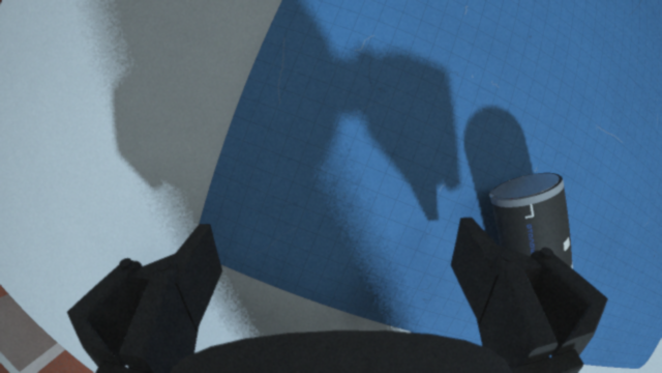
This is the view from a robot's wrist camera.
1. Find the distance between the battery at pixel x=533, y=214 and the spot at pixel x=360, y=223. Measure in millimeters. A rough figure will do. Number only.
71
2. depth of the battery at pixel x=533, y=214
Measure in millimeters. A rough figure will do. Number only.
100
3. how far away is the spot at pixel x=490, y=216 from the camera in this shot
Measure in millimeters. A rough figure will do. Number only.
132
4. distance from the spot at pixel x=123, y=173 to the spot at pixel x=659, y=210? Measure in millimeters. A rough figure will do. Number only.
328
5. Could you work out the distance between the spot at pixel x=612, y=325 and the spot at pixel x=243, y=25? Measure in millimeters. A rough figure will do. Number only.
288
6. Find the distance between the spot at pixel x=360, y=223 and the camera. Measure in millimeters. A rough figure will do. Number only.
133
